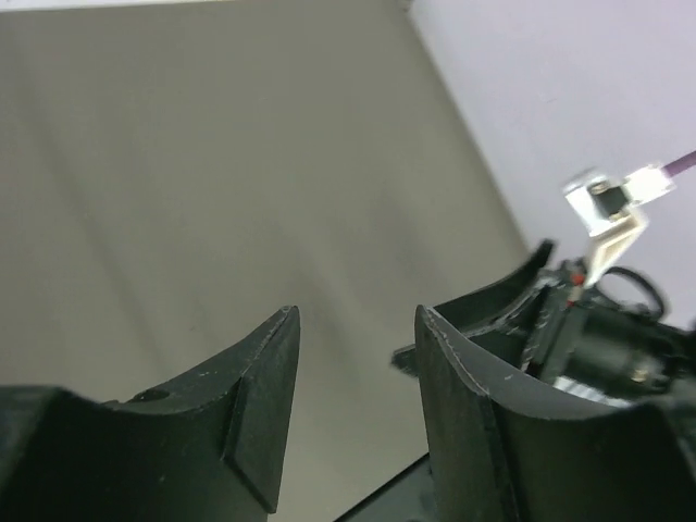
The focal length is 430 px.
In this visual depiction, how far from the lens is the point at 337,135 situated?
63.8cm

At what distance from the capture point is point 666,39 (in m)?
0.525

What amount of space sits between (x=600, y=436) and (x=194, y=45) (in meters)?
0.673

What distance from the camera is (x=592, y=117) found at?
63.0cm

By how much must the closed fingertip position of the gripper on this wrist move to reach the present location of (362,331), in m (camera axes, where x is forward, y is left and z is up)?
(0.420, -0.011, -0.074)

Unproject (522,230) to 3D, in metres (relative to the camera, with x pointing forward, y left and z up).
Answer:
(0.749, -0.299, 0.056)

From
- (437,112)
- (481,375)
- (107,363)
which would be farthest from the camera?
(437,112)

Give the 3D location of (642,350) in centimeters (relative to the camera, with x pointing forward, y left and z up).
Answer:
(25.2, -17.3, -5.3)

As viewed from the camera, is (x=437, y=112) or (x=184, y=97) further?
(x=437, y=112)

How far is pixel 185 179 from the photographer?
20.74 inches

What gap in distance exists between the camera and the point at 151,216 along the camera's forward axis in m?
0.499

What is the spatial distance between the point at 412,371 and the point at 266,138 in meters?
0.421

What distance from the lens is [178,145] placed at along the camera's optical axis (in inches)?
21.06

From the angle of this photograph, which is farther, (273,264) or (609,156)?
(609,156)

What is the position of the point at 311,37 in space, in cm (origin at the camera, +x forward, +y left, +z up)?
(66.9, 6.7, 35.6)

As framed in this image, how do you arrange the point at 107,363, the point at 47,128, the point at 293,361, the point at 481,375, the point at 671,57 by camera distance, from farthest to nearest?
the point at 671,57 > the point at 47,128 > the point at 107,363 > the point at 293,361 > the point at 481,375

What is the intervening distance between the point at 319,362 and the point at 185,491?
484 millimetres

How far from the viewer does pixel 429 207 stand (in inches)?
26.45

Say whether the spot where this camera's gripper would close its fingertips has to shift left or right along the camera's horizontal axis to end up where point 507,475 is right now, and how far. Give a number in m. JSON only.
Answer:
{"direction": "right", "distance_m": 0.021}

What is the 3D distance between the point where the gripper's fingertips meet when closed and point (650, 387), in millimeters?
211

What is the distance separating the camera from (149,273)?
48.2 centimetres

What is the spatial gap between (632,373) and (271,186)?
455 millimetres

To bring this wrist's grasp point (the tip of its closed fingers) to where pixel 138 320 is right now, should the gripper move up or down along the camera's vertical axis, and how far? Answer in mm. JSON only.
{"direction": "down", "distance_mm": 45}

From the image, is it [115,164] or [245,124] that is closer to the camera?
[115,164]

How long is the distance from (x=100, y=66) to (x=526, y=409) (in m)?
0.630

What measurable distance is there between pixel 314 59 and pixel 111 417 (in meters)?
0.702

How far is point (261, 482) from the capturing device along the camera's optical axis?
0.094 metres
